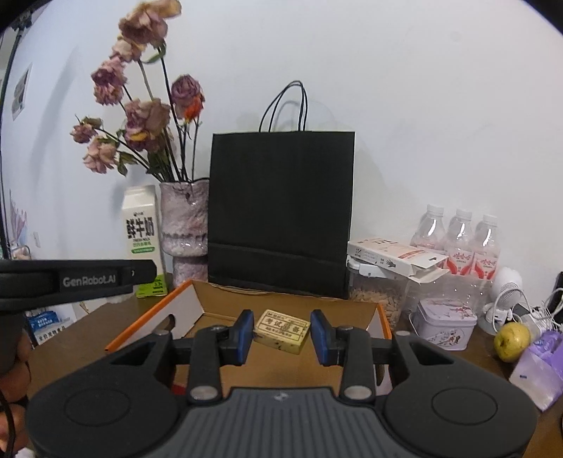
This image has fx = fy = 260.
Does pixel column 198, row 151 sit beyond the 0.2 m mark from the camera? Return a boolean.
true

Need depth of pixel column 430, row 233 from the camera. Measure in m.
0.429

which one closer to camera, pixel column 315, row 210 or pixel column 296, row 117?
pixel column 315, row 210

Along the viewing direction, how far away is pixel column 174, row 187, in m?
0.445

